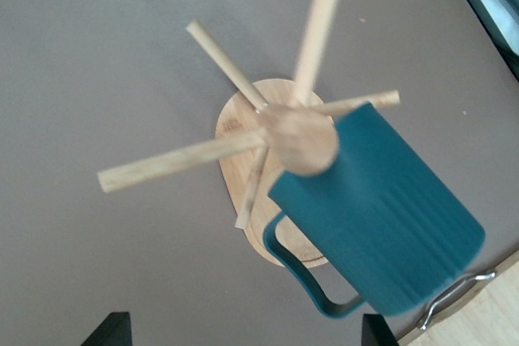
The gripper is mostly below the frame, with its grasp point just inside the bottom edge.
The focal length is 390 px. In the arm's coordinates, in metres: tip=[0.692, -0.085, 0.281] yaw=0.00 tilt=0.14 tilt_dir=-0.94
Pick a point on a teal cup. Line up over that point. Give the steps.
Teal cup: pixel (379, 214)
Spot straight below the gripper: (239, 195)
Gap right in the image ≈ 0.067 m
Gap up in the image ≈ 0.042 m (as if seen from straight overhead; perspective puts the point's pixel below the landing spot)
Image right, in the arm's axes = (cos(yaw), sin(yaw)) = (cos(0.00), sin(0.00)) = (1.000, 0.000)
Image up, in the arm's axes = (-sin(yaw), cos(yaw)) = (0.000, 1.000)
Move = gap right × image right + gap up × image up = 0.067 × (1.000, 0.000) + 0.042 × (0.000, 1.000) = (0.067, 0.042) m
Target = tip + move = (0.692, -0.085) + (0.067, 0.042) = (0.759, -0.043) m
Length of the move = √(0.067² + 0.042²) = 0.079 m
Already lined up (within 0.02 m)? 0.079 ≥ 0.02, so no
